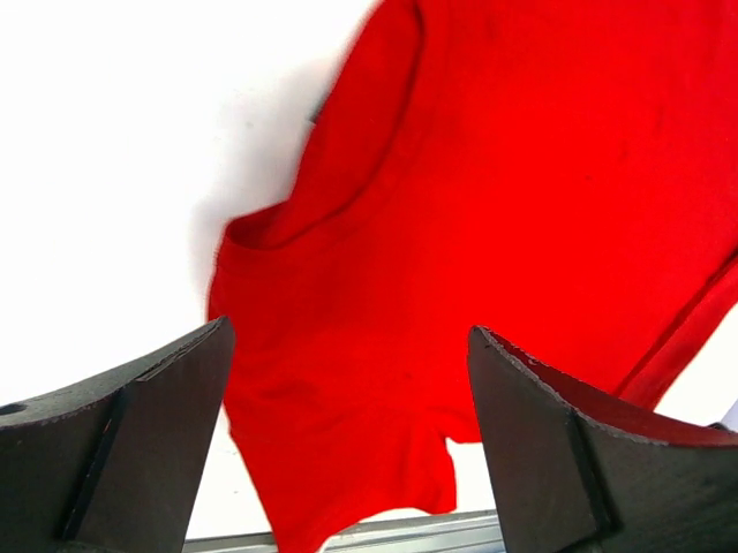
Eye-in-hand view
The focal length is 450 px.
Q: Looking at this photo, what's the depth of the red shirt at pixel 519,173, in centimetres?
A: 29.6 cm
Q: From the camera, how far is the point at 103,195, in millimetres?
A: 206 mm
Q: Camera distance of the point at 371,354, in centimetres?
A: 31.5 cm
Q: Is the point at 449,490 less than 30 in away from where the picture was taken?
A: Yes
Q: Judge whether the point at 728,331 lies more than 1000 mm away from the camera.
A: No
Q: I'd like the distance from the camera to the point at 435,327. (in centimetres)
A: 32.8 cm
